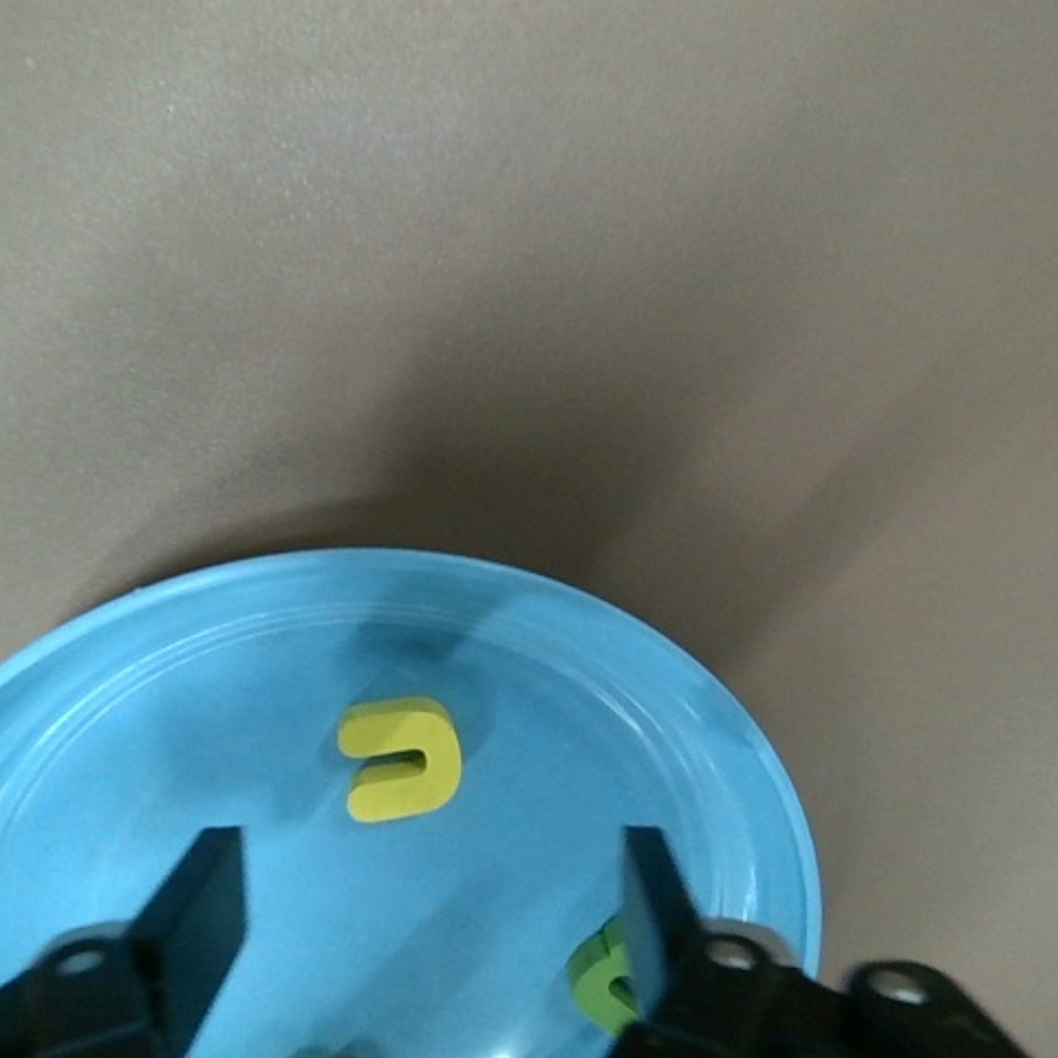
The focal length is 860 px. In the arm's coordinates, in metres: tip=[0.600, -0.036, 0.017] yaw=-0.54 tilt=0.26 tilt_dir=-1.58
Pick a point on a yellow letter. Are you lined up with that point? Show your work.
Yellow letter: pixel (402, 757)
Where the gripper would land: (427, 807)
Gap right in the image ≈ -0.005 m
Gap up in the image ≈ 0.014 m
Image right, in the arm's axes = (cos(yaw), sin(yaw)) = (cos(-0.54), sin(-0.54)) = (0.858, -0.514)
Image up, in the arm's axes = (-sin(yaw), cos(yaw)) = (0.514, 0.858)
Move = gap right × image right + gap up × image up = -0.005 × (0.858, -0.514) + 0.014 × (0.514, 0.858) = (0.003, 0.015) m
Target = tip + move = (0.600, -0.036) + (0.003, 0.015) = (0.603, -0.021) m
Distance to move = √(0.003² + 0.015²) = 0.015 m
Lined up (within 0.02 m)? 0.015 < 0.02, so yes
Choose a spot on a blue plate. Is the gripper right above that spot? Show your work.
Blue plate: pixel (40, 750)
Where the gripper would land: (427, 807)
Gap right in the image ≈ -0.073 m
Gap up in the image ≈ 0.024 m
Image right, in the arm's axes = (cos(yaw), sin(yaw)) = (cos(-0.54), sin(-0.54)) = (0.858, -0.514)
Image up, in the arm's axes = (-sin(yaw), cos(yaw)) = (0.514, 0.858)
Move = gap right × image right + gap up × image up = -0.073 × (0.858, -0.514) + 0.024 × (0.514, 0.858) = (-0.050, 0.058) m
Target = tip + move = (0.600, -0.036) + (-0.050, 0.058) = (0.550, 0.022) m
Distance to move = √((-0.050)² + 0.058²) = 0.077 m
Lined up (within 0.02 m)? 0.077 ≥ 0.02, so no
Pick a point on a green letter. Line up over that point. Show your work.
Green letter: pixel (602, 973)
Where the gripper would land: (427, 807)
Gap right in the image ≈ 0.038 m
Gap up in the image ≈ -0.044 m
Image right, in the arm's axes = (cos(yaw), sin(yaw)) = (cos(-0.54), sin(-0.54)) = (0.858, -0.514)
Image up, in the arm's axes = (-sin(yaw), cos(yaw)) = (0.514, 0.858)
Move = gap right × image right + gap up × image up = 0.038 × (0.858, -0.514) + (-0.044) × (0.514, 0.858) = (0.010, -0.057) m
Target = tip + move = (0.600, -0.036) + (0.010, -0.057) = (0.610, -0.093) m
Distance to move = √(0.010² + (-0.057)²) = 0.058 m
Lined up already (within 0.02 m)? 0.058 ≥ 0.02, so no
